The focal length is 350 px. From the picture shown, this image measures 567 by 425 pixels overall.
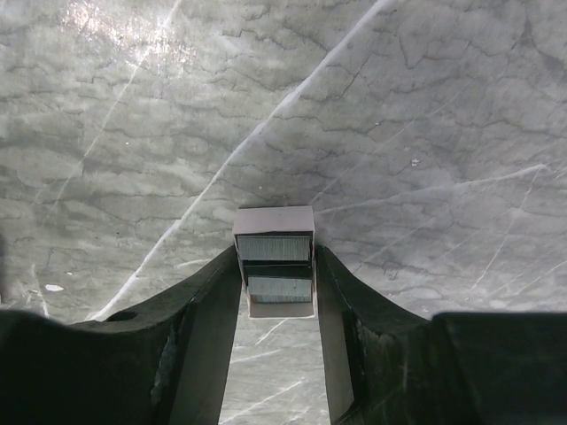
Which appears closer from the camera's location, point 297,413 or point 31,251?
point 31,251

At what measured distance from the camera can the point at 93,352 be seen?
0.05 meters

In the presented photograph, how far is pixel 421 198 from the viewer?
5.24 inches

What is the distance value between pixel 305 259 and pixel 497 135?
0.08 meters

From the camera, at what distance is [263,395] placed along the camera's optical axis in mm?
235

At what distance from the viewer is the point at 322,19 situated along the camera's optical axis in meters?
0.10

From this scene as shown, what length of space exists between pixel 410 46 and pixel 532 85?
0.136 feet

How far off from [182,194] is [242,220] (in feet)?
0.08

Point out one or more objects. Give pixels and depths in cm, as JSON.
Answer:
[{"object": "small white tray", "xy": [275, 305], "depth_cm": 15.0}]

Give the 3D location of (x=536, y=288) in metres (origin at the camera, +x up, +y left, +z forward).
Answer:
(-0.038, -0.119, 0.166)

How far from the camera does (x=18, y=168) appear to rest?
0.12 meters

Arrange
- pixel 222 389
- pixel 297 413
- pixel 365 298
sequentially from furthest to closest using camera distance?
1. pixel 297 413
2. pixel 222 389
3. pixel 365 298

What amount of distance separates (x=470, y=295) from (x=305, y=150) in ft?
0.38

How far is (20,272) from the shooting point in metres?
0.16

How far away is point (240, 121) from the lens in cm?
11.4

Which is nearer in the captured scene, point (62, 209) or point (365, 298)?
point (365, 298)

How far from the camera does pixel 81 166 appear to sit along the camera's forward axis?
0.12 meters

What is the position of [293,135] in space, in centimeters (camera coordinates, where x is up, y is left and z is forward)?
(2.5, -0.1, 11.7)
